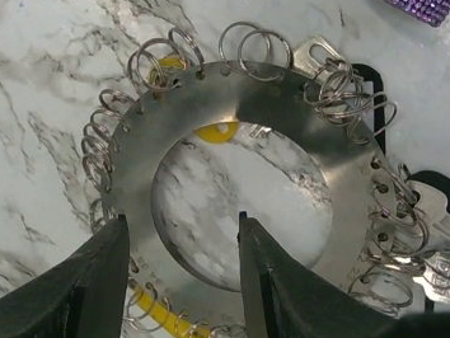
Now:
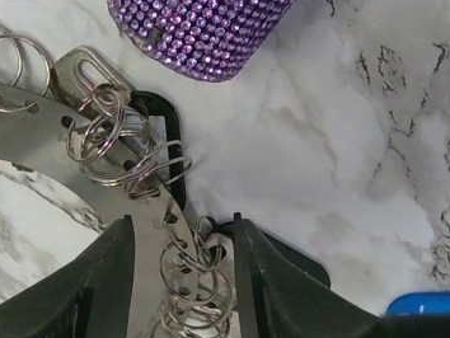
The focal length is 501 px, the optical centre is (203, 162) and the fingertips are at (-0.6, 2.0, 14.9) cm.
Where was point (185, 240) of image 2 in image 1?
[386, 185]
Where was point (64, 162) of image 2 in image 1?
[295, 120]
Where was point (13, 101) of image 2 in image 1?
[266, 73]
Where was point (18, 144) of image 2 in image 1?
[263, 108]
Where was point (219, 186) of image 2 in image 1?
[412, 139]
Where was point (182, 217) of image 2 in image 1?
[384, 165]
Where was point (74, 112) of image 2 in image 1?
[307, 80]
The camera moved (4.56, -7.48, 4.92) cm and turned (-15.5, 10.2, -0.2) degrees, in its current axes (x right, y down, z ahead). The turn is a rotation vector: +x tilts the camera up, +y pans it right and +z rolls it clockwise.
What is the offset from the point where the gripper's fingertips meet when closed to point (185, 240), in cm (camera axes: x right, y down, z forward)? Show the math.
Match in image 1: (386, 185)
Lens distortion: small
Corrected for the turn = (386, 185) rotated by (15.5, -10.2, 0.2) degrees = (293, 50)
Disparity in y = 50 - 240 = -190 px
Pixels from centre = 50 - 162 = -112 px
Depth = (focal length · move down - pixels from centre · move ahead) / disparity = (501 · (-7.48) - (-112) · 4.92) / (-190) = (-3747.48 - (-551.04)) / (-190) = -3196.44 / (-190) = 16.8 cm
Right of the camera = (x - centre x) · depth / focal length = (185 - 203) · 16.8 / 501 = -0.6 cm
Down from the camera = (y - centre y) · depth / focal length = (240 - 162) · 16.8 / 501 = 2.6 cm
From the fingertips = (right, down, depth) - fingertips = (-0.6, 2.6, 16.8) - (-0.6, 2.0, 14.9) = (0.0, 0.6, 1.9) cm
Between the fingers? no
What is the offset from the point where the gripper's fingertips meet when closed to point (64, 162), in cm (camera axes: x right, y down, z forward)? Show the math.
Match in image 1: (295, 120)
Lens distortion: small
Corrected for the turn = (295, 120) rotated by (15.5, -10.2, 0.2) degrees = (207, -21)
Disparity in y = -21 - 162 = -183 px
Pixels from centre = -21 - 162 = -183 px
Depth = (focal length · move down - pixels from centre · move ahead) / disparity = (501 · (-7.48) - (-183) · 4.92) / (-183) = (-3747.48 - (-900.36)) / (-183) = -2847.12 / (-183) = 15.6 cm
Right of the camera = (x - centre x) · depth / focal length = (64 - 203) · 15.6 / 501 = -4.3 cm
Down from the camera = (y - centre y) · depth / focal length = (162 - 162) · 15.6 / 501 = 0.0 cm
From the fingertips = (right, down, depth) - fingertips = (-4.3, 0.0, 15.6) - (-0.6, 2.0, 14.9) = (-3.7, -2.0, 0.7) cm
Between the fingers? no
